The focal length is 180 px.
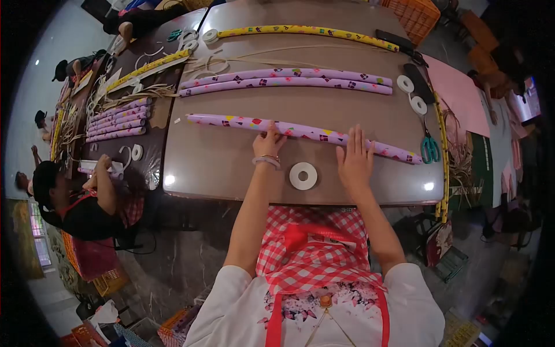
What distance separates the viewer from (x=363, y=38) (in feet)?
1.442

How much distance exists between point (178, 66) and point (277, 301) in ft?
2.708

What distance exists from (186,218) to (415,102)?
152.0 cm

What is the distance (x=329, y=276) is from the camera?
25.1 centimetres

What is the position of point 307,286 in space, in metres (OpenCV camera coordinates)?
(0.047, 0.174, 0.232)

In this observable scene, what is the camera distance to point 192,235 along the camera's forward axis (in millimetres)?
1320

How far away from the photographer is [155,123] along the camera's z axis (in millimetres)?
541

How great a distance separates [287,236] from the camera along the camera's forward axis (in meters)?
0.518

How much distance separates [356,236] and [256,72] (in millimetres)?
589

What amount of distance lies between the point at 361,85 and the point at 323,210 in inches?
15.94

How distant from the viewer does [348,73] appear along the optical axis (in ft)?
1.441

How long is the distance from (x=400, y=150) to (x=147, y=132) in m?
0.860

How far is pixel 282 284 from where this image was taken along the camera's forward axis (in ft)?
0.806

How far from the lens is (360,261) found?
1.345 feet

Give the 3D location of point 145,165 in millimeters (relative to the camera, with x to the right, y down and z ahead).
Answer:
(-500, -34, 540)

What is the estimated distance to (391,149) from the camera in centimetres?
39.6

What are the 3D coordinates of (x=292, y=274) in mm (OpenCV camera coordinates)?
(26, 177, 275)

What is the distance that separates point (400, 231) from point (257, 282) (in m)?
1.291
